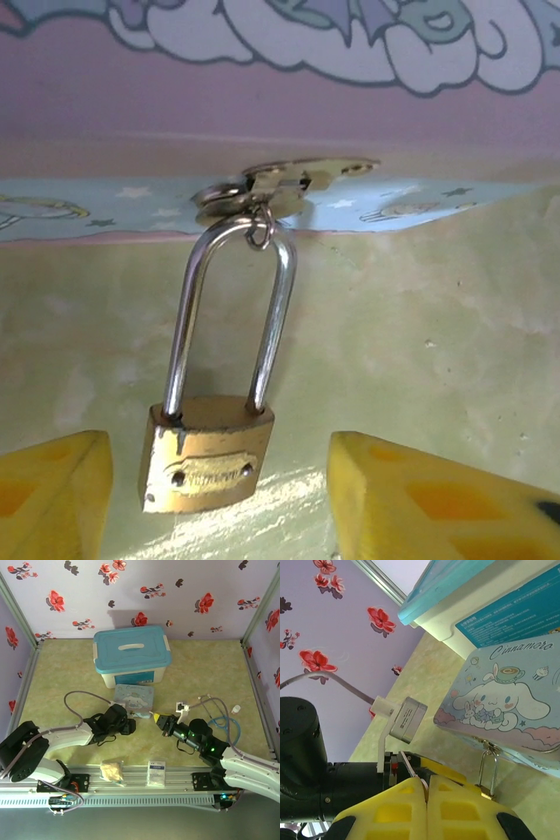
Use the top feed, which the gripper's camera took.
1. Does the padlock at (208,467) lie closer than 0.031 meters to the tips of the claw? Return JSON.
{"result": true}
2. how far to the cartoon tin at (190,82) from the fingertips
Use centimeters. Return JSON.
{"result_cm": 6.7}
